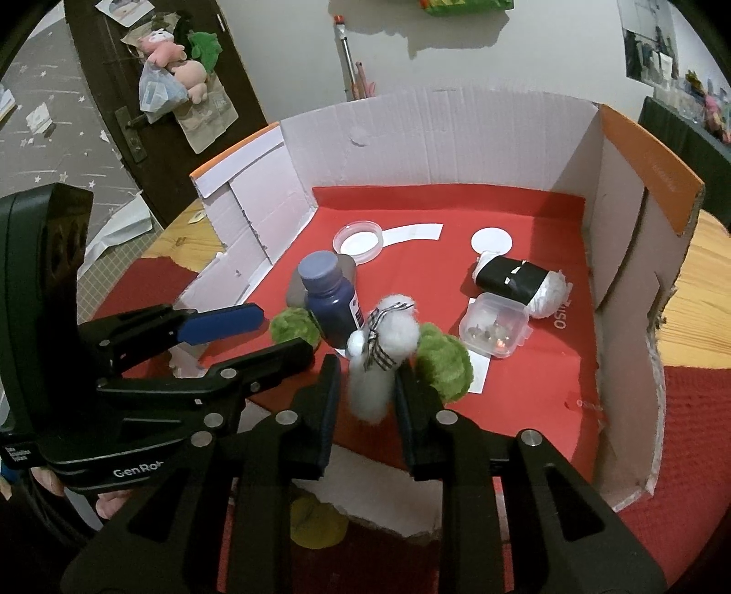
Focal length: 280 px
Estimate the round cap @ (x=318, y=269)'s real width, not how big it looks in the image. 1.9 cm
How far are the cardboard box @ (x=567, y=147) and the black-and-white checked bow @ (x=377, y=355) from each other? 19.2 cm
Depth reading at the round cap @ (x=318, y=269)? 13.6 cm
